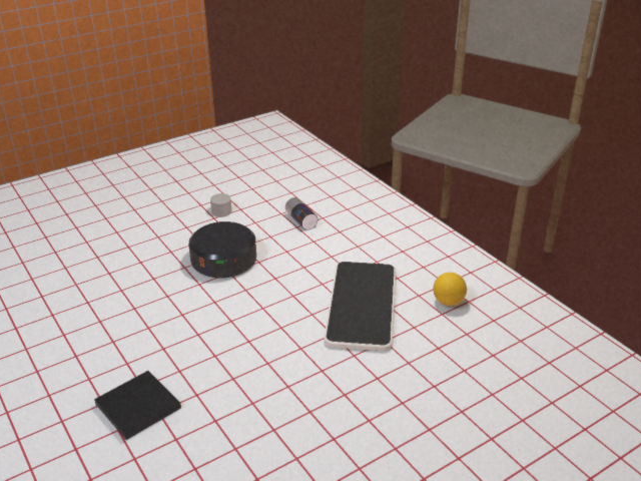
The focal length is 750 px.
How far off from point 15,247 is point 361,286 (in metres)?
0.465

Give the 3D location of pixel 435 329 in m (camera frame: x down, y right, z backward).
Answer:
(0.101, 0.131, -0.856)

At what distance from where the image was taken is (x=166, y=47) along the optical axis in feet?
4.918

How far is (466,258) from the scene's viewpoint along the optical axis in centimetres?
97.2

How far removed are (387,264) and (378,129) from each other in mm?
1987

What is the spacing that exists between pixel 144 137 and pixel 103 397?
2.952ft

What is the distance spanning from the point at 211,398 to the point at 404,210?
16.90 inches

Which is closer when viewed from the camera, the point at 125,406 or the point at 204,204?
the point at 125,406

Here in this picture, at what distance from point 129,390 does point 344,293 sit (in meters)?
0.274

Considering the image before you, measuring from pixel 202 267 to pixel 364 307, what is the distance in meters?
0.209

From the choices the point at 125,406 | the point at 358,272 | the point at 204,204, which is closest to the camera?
the point at 125,406

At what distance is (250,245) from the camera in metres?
0.941

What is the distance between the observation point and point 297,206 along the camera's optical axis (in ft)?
3.383

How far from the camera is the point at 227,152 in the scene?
1.220 m

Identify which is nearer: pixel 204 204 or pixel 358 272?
pixel 358 272

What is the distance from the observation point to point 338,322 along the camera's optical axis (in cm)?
85.5

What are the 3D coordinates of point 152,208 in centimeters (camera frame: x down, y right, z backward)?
(-4.5, -24.0, -107.7)

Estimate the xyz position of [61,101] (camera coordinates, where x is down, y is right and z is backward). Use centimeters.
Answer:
(-26.4, -49.3, -143.2)

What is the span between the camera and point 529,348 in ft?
2.719

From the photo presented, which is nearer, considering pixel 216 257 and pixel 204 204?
pixel 216 257

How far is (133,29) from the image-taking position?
144.4 cm

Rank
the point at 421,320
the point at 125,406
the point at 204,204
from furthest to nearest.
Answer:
the point at 204,204
the point at 421,320
the point at 125,406

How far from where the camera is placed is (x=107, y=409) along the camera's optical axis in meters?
0.747
